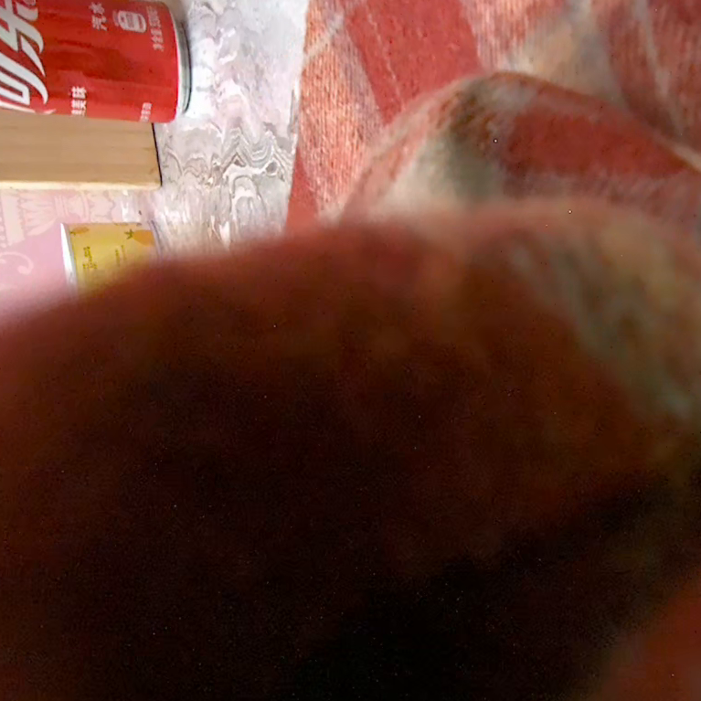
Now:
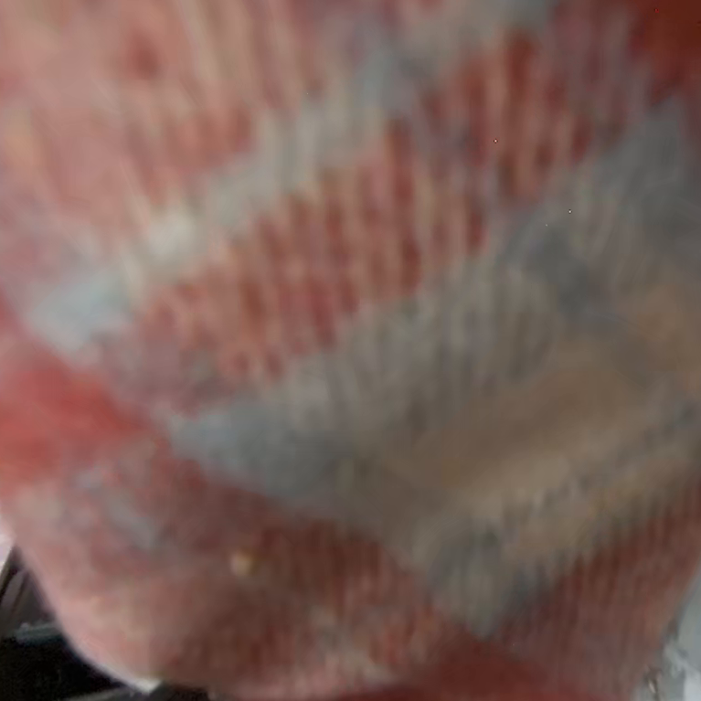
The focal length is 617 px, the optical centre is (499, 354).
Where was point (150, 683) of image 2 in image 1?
moved
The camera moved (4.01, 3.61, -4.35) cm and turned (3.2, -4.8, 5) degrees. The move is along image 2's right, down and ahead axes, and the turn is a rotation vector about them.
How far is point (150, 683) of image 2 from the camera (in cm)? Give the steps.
Match in image 1: it moved, so can't triangulate
Depth ≈ 8.7 cm
